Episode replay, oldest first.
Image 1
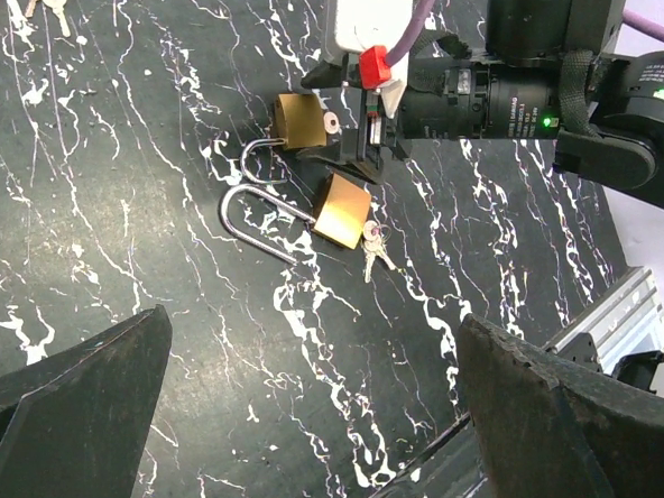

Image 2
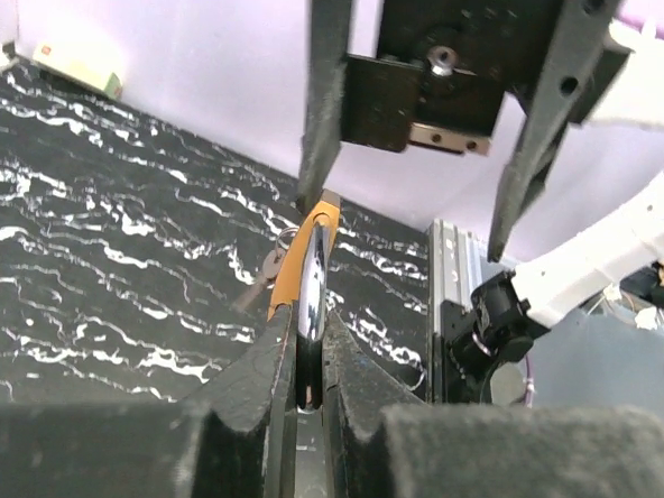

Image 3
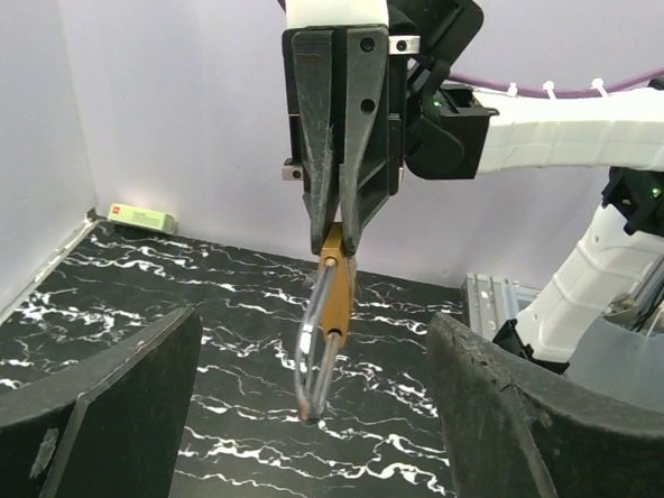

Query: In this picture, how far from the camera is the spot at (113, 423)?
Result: 8.7 centimeters.
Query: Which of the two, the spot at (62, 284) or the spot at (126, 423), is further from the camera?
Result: The spot at (62, 284).
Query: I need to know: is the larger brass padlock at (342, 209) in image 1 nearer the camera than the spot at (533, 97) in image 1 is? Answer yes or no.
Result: No.
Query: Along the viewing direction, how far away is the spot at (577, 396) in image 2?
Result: 71.4 centimeters.
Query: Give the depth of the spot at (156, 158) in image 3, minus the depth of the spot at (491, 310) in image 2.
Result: 29.6 centimeters.
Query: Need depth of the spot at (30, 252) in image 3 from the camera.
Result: 79.5 centimeters.
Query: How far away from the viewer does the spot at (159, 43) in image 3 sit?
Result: 75.2 centimeters.
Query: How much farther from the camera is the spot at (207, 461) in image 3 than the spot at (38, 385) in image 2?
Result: 15.1 centimeters.
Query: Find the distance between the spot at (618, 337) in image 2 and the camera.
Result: 86.2 centimeters.
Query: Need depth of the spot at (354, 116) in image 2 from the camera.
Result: 27.6 centimeters.
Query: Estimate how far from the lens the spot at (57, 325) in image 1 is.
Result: 32.0 centimeters.
